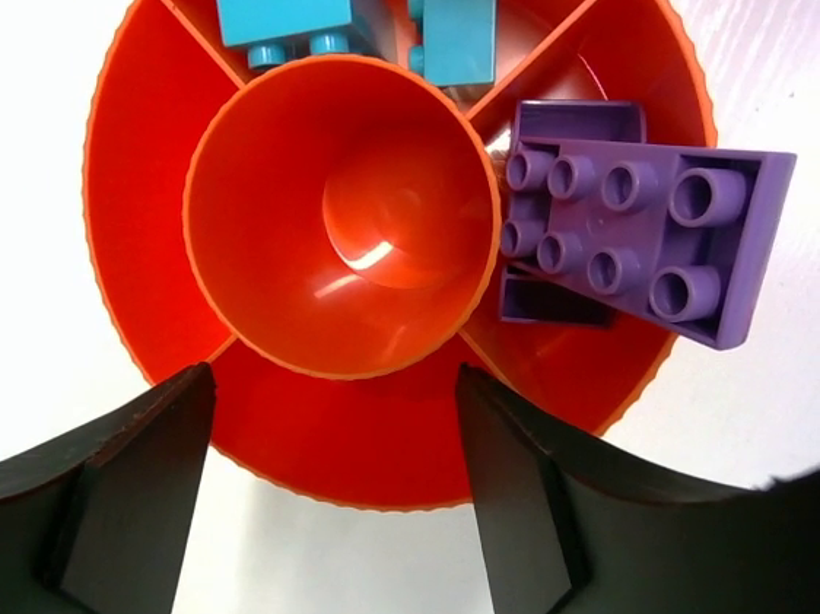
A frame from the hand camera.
**Question:** Tapping the purple plate seen at 645,236 on its left edge sends it which way, toward the centre or away from the centre of the image?
**Answer:** away from the centre

**Question:** Between saying the purple plate seen at 645,236 is on the photo's right and saying it is on the photo's left, which is accurate, the first or the second?
**Answer:** the first

**Question:** If you counted objects on each side of the photo's vertical midline, which side's count, right or left, would leave out the orange tray seen at 149,324?
**Answer:** right

